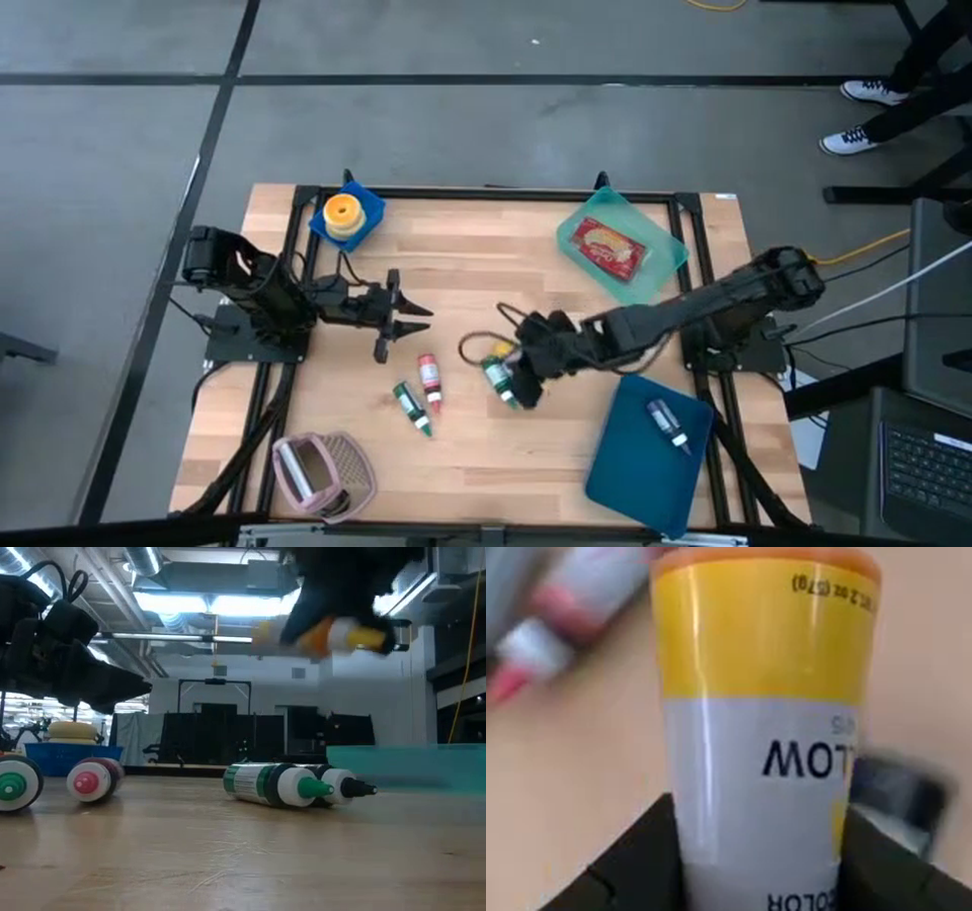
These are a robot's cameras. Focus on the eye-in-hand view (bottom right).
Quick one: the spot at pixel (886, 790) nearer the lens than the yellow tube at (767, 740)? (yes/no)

no

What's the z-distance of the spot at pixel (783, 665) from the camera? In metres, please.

The camera is 0.074 metres from the spot at pixel (783, 665).

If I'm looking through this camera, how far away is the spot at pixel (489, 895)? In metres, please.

The depth is 0.270 metres.

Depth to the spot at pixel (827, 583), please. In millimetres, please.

Approximately 75 millimetres.

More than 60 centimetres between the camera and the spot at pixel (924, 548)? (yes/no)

no

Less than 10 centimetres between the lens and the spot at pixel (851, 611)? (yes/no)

yes

